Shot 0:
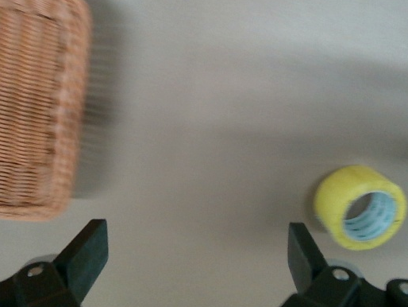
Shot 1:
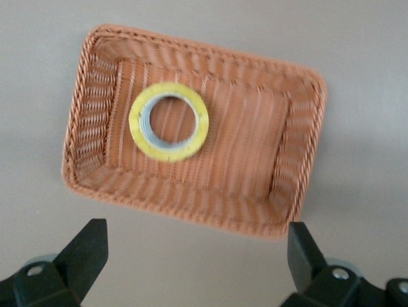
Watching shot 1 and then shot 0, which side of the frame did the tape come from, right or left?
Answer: Left
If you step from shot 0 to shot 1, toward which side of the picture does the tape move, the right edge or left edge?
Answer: Left edge
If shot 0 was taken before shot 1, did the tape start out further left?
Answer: No
